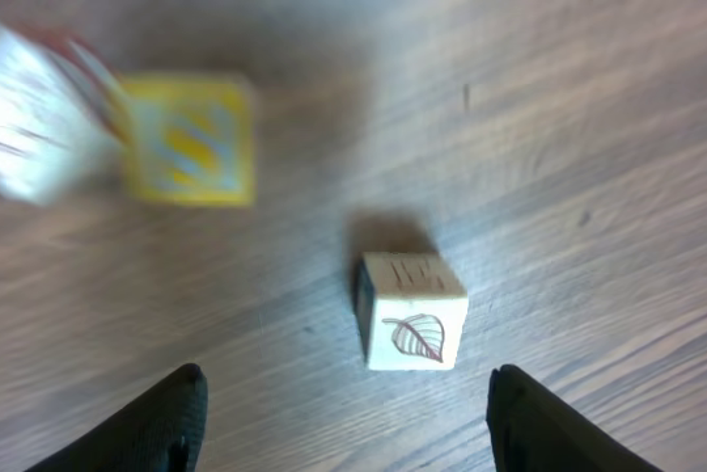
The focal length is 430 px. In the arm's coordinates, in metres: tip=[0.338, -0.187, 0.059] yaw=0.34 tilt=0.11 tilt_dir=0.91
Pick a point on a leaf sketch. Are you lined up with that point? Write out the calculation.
Leaf sketch: at (418, 332)
Going straight down, the gripper lands at: (324, 259)
Error right in the image ≈ 0.029 m
Error up in the image ≈ -0.012 m
Image right, in the arm's axes = (cos(yaw), sin(yaw)) = (cos(0.34), sin(0.34)) = (0.943, 0.333)
Image up, in the arm's axes = (-sin(yaw), cos(yaw)) = (-0.333, 0.943)
Move = error right × image right + error up × image up = 0.029 × (0.943, 0.333) + (-0.012) × (-0.333, 0.943) = (0.031, -0.002) m
Goal = tip + move = (0.338, -0.187) + (0.031, -0.002) = (0.369, -0.189) m
Length of the move = √(0.031² + (-0.002)²) = 0.031 m
Lined up (within 0.02 m)? 0.031 ≥ 0.02, so no
